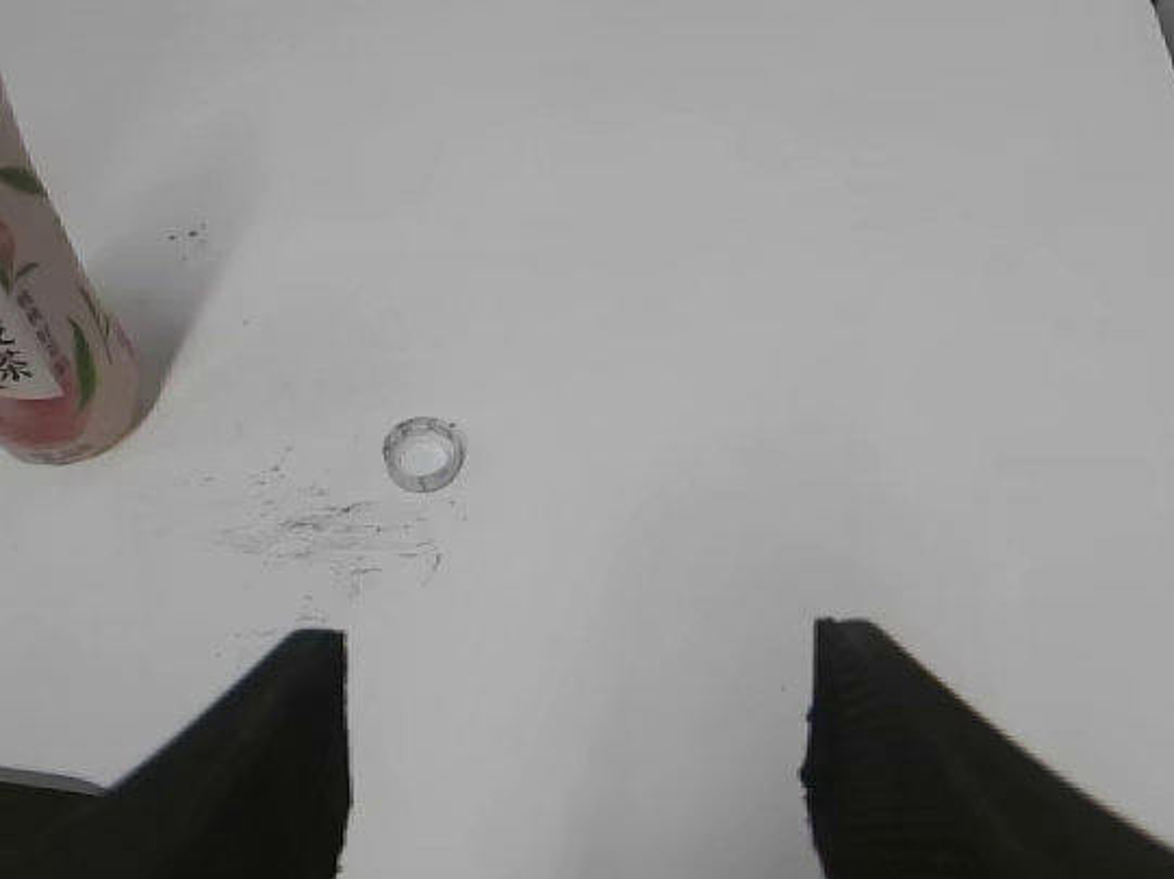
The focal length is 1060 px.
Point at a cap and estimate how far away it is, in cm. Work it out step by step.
Position in the image: (426, 450)
Opposite edges: (383, 454), (465, 454)
Size in the image = 465 - 383 = 82 px
True size ≈ 3.4 cm
Distance from the camera = focal length · true size / size in the image = 1060 · 3.4 / 82 = 44.0 cm
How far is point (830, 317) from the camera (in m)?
0.482
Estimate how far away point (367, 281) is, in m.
0.493
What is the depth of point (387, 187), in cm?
53.1
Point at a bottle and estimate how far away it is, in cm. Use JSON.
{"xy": [7, 285], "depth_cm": 36.3}
